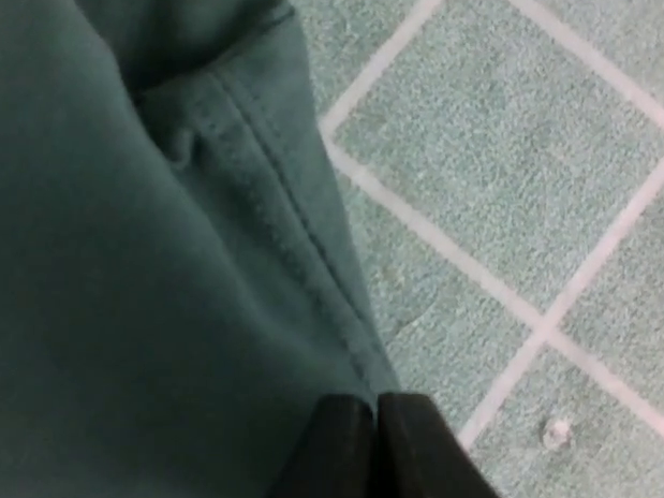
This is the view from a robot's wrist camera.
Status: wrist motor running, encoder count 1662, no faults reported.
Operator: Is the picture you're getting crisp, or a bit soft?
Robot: It's a bit soft, with fine details slightly blurred.
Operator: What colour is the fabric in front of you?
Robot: Dark green
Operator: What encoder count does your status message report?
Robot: The status message reports an encoder count of 1662.
Operator: Compute the depth of pixel (585, 267) in camera coordinates. Use centimeters.
Robot: 15.7
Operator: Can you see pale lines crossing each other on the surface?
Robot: Yes, pale lines cross each other on the surface to the right.
